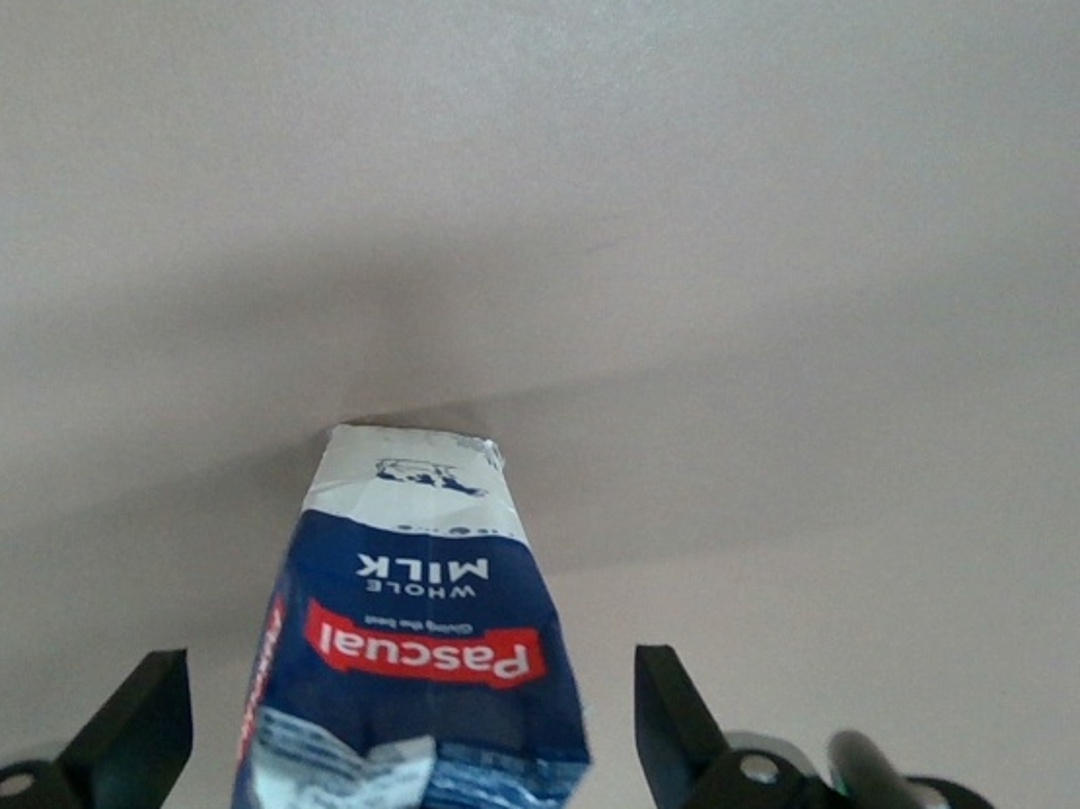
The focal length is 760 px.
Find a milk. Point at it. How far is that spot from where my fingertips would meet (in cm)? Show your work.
Where the fingertips would meet: pixel (412, 660), depth ≈ 16.4 cm
Milk: pixel (413, 664), depth ≈ 16.4 cm
Forward = object depth - fingertip depth = 16.4 - 16.4 = 0.0 cm
Right of the fingertips ≈ 0.0 cm
Down from the fingertips ≈ 0.1 cm
Distance = √(forward² + right² + down²) = √(0.0² + 0.0² + 0.1²) = 0.1 cm
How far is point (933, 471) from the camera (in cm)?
33.7
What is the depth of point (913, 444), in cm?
33.3
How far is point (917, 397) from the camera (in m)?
0.33
